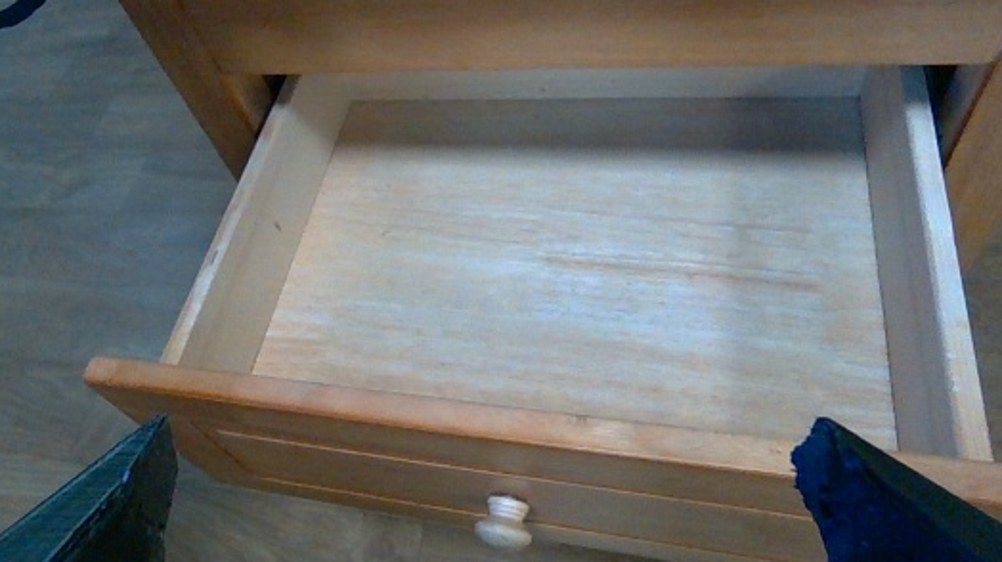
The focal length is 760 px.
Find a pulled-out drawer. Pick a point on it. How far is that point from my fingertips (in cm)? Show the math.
Where the fingertips would meet: at (469, 436), depth ≈ 10.0 cm
Pulled-out drawer: at (572, 293), depth ≈ 42.2 cm
Forward = object depth - fingertip depth = 42.2 - 10.0 = 32.2 cm
Right of the fingertips ≈ 8.2 cm
Down from the fingertips ≈ -0.7 cm
Straight-line distance = √(forward² + right² + down²) = √(32.2² + 8.2² + (-0.7)²) = 33.2 cm
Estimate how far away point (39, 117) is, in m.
1.19
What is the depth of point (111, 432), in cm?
82.0
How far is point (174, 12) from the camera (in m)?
0.40
